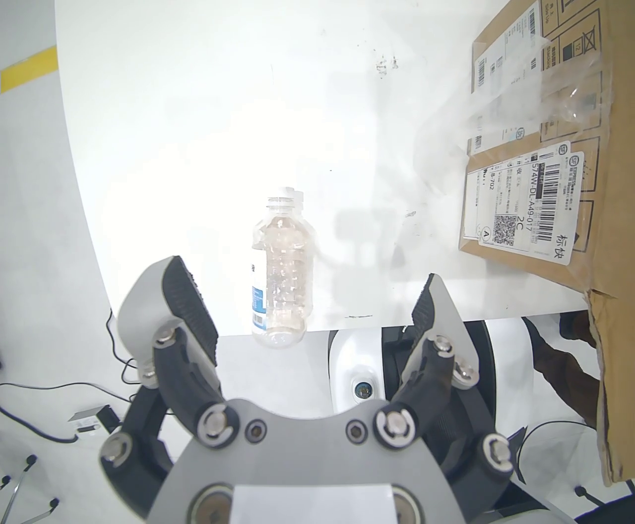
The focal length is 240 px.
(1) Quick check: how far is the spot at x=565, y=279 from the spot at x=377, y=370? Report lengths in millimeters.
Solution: Around 550 mm.
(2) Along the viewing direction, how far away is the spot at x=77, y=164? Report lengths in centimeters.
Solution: Around 30.6 cm.
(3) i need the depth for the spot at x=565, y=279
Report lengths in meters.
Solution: Around 0.148 m.
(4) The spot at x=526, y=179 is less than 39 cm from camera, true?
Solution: Yep.
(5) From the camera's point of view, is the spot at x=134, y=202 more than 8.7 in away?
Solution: Yep.
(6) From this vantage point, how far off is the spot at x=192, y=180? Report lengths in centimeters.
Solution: Around 29.7 cm.
